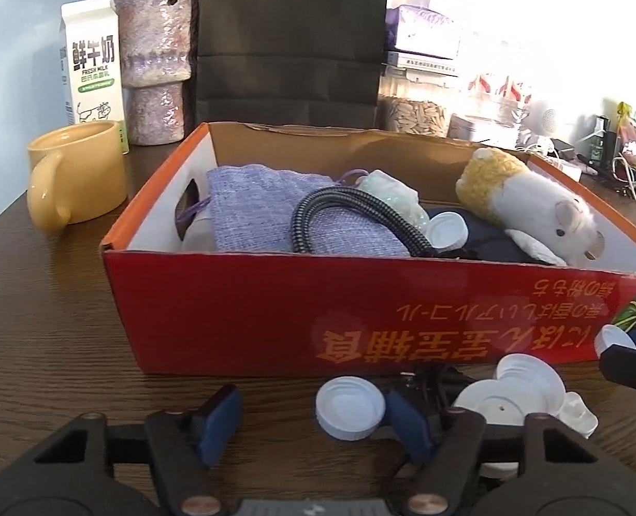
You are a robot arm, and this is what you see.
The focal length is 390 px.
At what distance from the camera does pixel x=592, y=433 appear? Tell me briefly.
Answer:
It's 15.1 cm away.
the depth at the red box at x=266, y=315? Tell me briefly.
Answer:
I'd say 14.9 cm.
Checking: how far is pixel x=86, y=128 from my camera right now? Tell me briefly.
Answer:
Pixel x=86, y=128 sits about 33.3 cm away.
